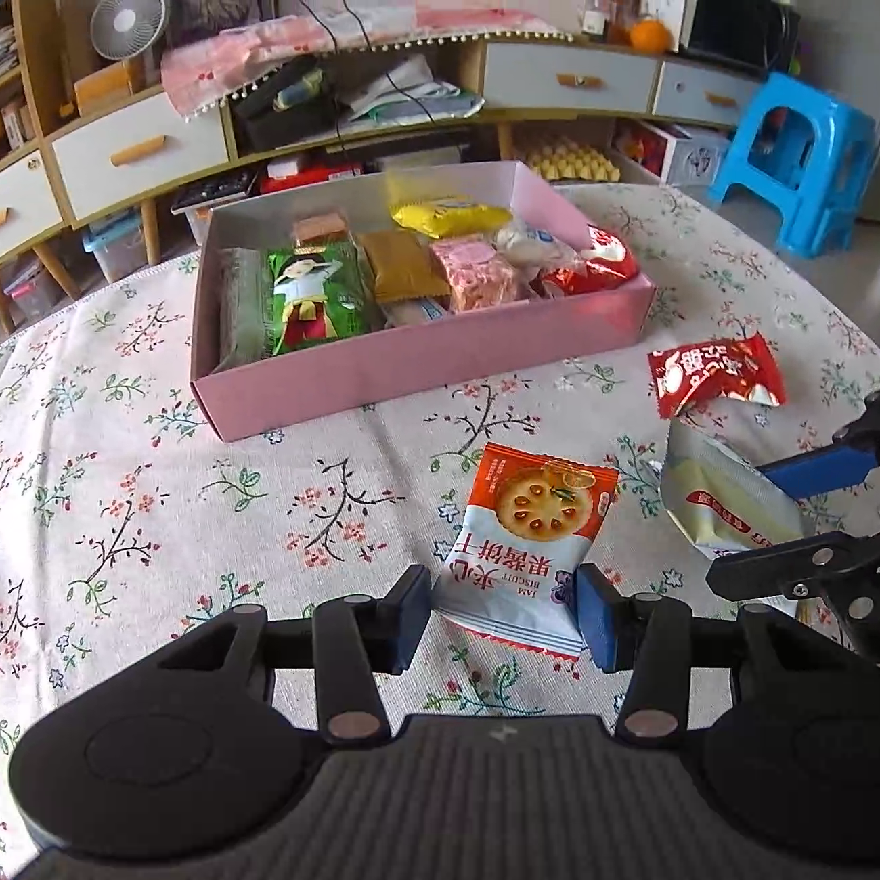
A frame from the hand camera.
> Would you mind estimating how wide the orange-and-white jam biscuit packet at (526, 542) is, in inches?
I'd put it at 1.6 inches.
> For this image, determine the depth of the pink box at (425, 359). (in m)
0.244 metres from the camera.
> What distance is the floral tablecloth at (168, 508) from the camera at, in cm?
Looks like 20.4 centimetres.
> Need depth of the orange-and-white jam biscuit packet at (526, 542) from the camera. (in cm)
Its depth is about 15.6 centimetres.
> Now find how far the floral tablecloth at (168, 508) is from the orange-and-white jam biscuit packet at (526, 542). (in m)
It comes to 0.175 metres.
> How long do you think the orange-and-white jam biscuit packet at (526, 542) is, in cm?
Roughly 6.1 centimetres at its longest.
